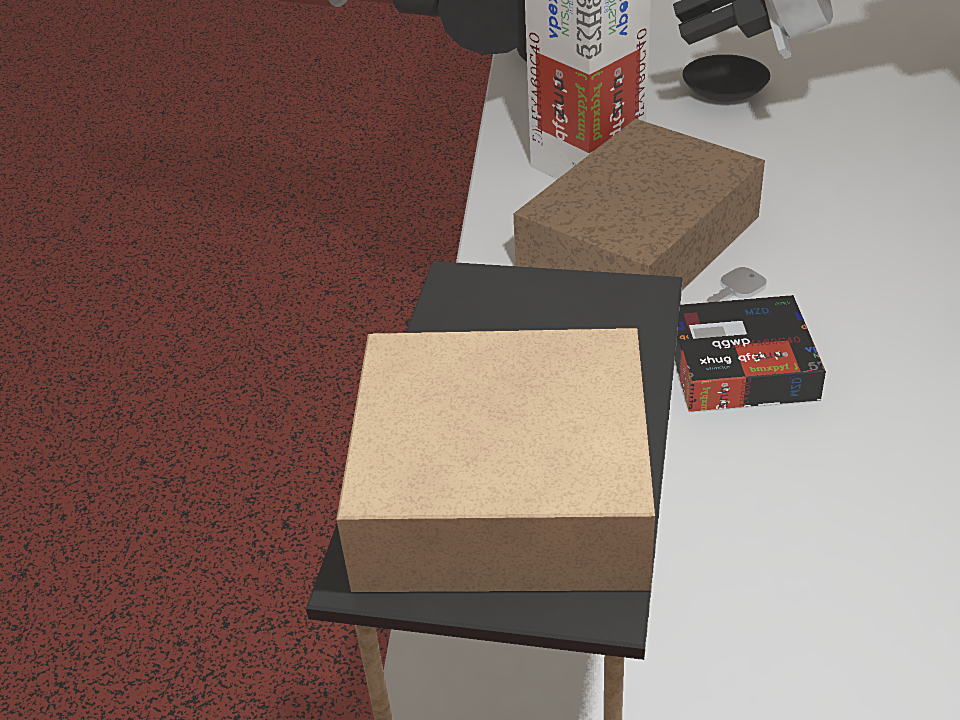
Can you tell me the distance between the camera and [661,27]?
3.807 ft

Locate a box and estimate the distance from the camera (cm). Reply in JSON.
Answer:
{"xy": [642, 206], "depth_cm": 84.1}

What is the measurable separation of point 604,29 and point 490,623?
571 mm

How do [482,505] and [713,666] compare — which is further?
[713,666]

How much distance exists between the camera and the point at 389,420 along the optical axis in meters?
0.427

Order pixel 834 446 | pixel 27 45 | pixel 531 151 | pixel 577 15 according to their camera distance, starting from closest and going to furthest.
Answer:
1. pixel 834 446
2. pixel 577 15
3. pixel 531 151
4. pixel 27 45

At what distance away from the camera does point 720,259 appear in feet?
2.868

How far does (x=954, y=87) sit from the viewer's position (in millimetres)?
1041

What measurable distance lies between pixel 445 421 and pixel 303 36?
2.295 meters

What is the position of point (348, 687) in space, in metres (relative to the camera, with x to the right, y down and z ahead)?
(-0.145, 0.362, 1.335)

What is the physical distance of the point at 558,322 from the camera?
52.5 centimetres

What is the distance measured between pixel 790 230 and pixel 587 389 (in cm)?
51.3

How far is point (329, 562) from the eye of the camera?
430mm

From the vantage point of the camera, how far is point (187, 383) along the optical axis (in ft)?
5.708

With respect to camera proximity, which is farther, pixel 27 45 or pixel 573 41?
pixel 27 45

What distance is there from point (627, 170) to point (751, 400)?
8.45 inches

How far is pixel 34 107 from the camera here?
240.4cm

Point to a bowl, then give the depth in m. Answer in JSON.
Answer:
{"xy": [726, 77], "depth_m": 1.070}

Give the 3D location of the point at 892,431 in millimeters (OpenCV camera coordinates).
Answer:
(250, 43, 733)
